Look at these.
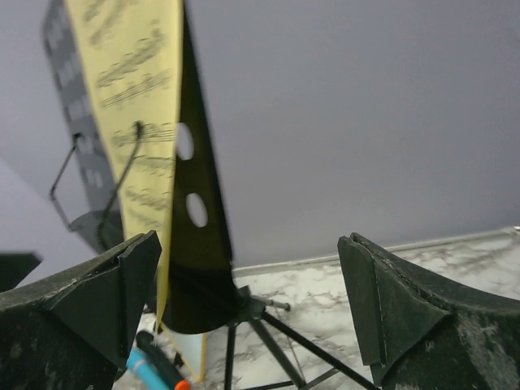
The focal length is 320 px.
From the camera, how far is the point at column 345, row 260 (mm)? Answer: 142 mm
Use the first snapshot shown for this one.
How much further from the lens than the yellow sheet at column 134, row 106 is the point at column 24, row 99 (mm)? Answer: 515 mm
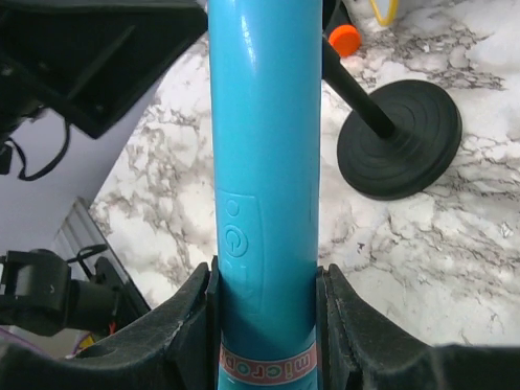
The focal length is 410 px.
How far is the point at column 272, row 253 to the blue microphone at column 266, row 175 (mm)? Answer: 23 mm
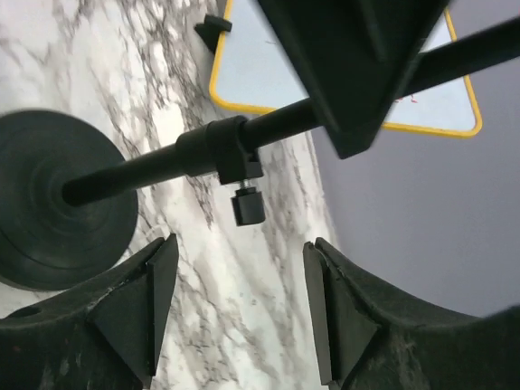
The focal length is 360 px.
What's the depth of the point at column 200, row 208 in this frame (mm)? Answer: 343 mm
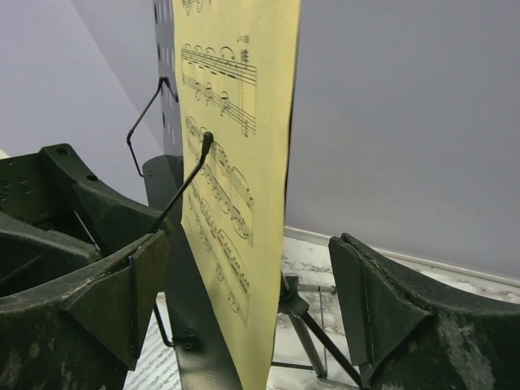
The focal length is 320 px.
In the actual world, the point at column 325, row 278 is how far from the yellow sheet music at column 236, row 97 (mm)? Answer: 705 mm
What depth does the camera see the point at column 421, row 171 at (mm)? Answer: 595 mm
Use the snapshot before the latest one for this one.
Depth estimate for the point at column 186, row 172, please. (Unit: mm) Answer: 159 mm
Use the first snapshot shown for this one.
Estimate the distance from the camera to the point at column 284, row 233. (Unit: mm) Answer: 840 mm
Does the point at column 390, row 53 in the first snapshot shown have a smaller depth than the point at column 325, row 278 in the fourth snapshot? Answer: Yes
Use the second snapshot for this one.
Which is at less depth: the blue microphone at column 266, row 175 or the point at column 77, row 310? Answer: The blue microphone at column 266, row 175
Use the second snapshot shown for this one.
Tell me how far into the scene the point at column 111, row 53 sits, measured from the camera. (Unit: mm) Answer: 205 mm
